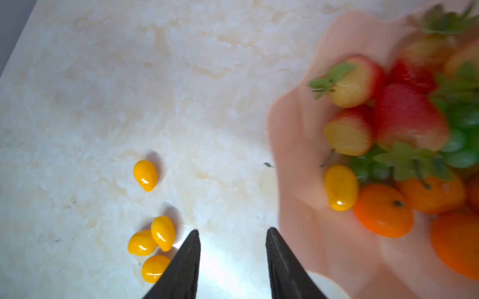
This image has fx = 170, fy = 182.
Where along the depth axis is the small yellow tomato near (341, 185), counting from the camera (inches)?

Looks like 6 in.

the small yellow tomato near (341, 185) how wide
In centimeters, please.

Probably around 3 cm.

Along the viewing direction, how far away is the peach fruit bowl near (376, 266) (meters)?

About 0.14 m from the camera.

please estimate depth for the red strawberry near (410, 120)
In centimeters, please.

Depth: 12 cm.

